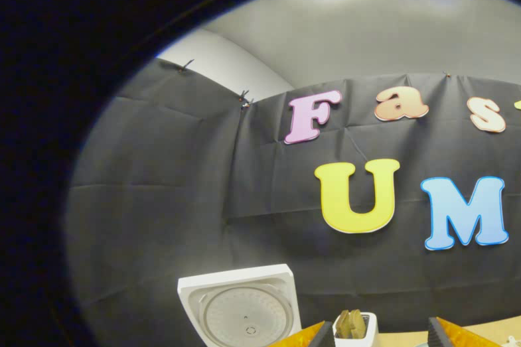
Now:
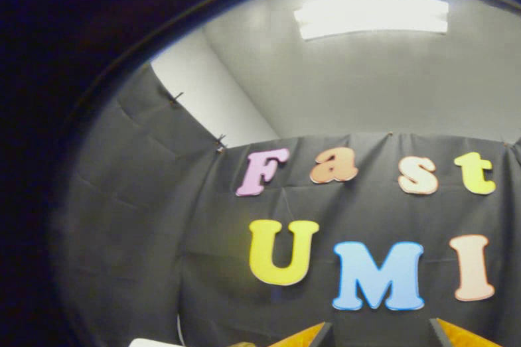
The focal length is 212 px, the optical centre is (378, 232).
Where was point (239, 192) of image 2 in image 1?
[288, 139]
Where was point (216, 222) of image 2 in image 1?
[273, 176]
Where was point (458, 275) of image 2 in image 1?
out of view
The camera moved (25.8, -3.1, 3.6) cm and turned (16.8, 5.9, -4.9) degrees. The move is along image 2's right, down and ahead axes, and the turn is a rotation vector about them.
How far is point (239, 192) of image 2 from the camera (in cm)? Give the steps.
Same point in image 1: (288, 139)
Lens distortion: too large to triangulate
Depth by eye ≈ 95.3 cm
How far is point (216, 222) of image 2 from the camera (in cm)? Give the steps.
Same point in image 1: (273, 176)
Lens distortion: too large to triangulate
Depth by eye ≈ 87.4 cm
